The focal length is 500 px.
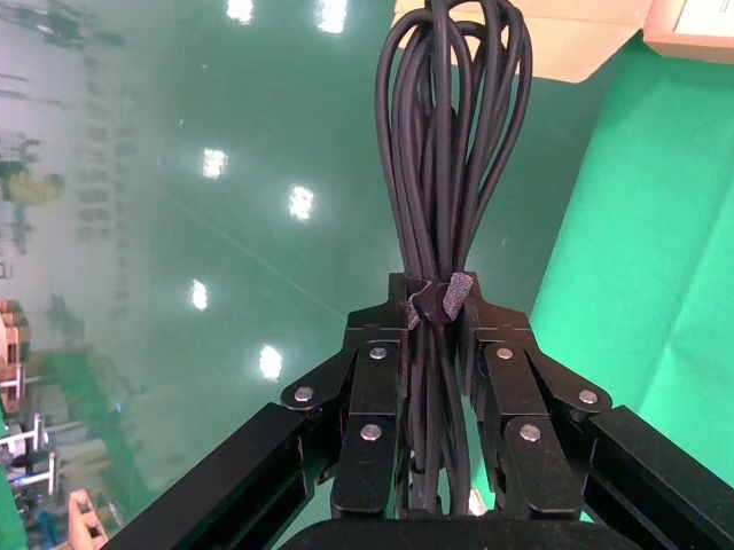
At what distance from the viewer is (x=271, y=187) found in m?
0.736

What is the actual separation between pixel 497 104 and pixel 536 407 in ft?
0.288

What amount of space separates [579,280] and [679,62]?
18.2 centimetres

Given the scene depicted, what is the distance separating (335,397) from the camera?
110 millimetres

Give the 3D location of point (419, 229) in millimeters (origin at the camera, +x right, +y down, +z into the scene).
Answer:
(16, -14, 150)

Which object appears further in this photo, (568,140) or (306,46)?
(306,46)

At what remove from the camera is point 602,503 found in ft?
0.321

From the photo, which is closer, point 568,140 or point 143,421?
point 568,140

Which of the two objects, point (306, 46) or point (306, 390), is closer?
point (306, 390)

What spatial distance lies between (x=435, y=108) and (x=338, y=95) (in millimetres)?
499

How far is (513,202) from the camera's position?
45.6cm

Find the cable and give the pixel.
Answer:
(452, 138)

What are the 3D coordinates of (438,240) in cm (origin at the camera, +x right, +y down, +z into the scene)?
(2.2, -1.1, 15.0)

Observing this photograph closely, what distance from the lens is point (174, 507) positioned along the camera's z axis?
8.3 cm

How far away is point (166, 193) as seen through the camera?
100.5 centimetres

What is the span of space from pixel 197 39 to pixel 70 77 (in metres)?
0.782

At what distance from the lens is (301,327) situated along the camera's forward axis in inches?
28.35

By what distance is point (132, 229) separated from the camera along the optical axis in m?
1.174
